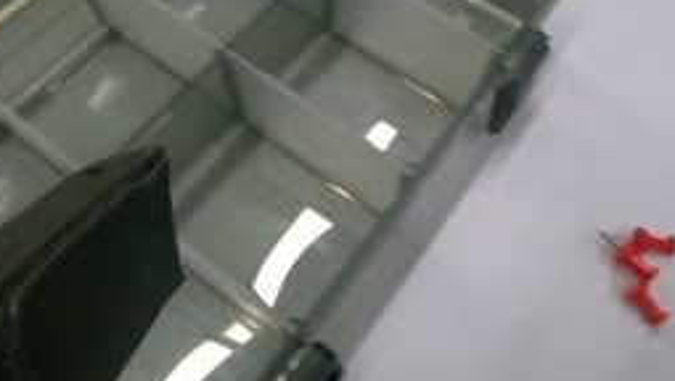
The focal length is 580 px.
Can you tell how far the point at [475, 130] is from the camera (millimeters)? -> 201 mm
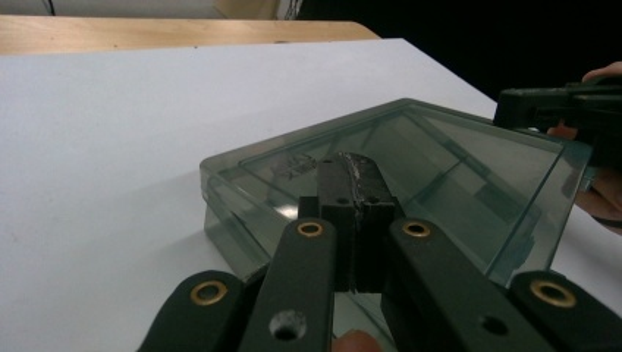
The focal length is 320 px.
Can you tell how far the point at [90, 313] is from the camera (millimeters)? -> 133 mm
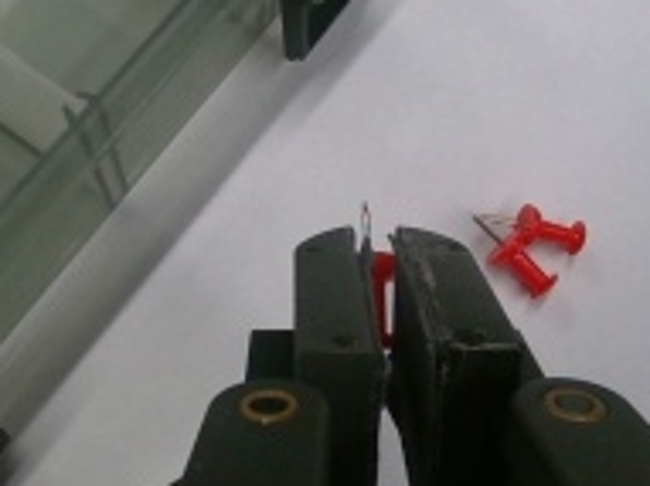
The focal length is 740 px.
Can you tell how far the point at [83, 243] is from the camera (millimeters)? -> 138 mm
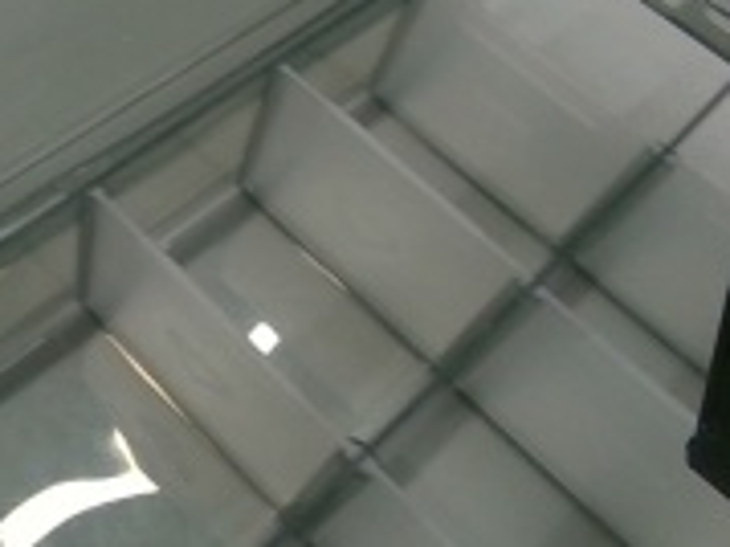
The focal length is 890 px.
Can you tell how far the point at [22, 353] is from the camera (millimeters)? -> 170 mm
